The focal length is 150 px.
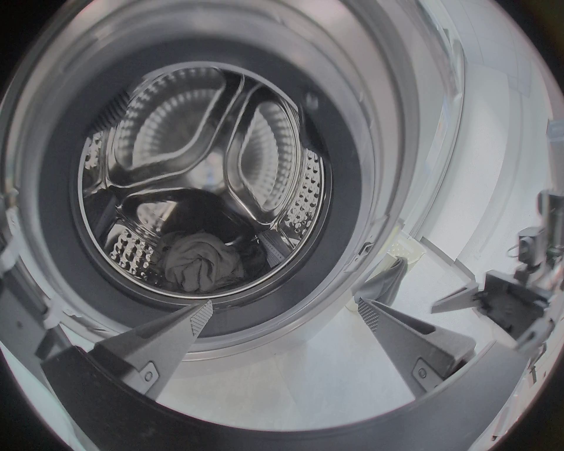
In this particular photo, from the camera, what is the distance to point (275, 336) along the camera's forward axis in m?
0.254

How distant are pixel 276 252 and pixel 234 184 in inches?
7.92

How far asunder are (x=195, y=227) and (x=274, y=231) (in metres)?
0.230

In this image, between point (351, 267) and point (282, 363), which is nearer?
point (351, 267)

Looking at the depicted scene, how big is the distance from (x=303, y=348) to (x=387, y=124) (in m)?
0.580

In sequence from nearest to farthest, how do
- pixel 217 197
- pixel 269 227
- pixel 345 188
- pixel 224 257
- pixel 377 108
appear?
1. pixel 377 108
2. pixel 345 188
3. pixel 224 257
4. pixel 217 197
5. pixel 269 227

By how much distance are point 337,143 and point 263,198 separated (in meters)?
0.347

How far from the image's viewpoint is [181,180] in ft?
0.974

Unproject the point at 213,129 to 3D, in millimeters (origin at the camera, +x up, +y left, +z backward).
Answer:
(199, 143, -269)

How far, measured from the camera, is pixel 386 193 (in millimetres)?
155

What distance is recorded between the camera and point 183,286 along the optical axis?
0.765 ft

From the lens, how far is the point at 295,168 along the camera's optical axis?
427 millimetres

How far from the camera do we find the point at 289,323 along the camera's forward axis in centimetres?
25.5

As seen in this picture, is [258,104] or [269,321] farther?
[258,104]

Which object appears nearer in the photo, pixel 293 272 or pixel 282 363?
pixel 293 272

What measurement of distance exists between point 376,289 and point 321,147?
481 mm

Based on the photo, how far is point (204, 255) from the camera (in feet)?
0.870

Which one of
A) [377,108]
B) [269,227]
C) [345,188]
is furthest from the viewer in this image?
[269,227]

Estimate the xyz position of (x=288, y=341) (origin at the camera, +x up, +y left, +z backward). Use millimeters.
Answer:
(-267, -15, -298)

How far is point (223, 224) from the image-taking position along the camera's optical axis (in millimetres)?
407

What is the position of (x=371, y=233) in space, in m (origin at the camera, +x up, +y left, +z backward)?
(-0.012, -0.123, -0.191)

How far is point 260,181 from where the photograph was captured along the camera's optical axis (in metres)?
0.408

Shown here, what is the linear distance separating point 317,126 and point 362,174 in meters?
0.052
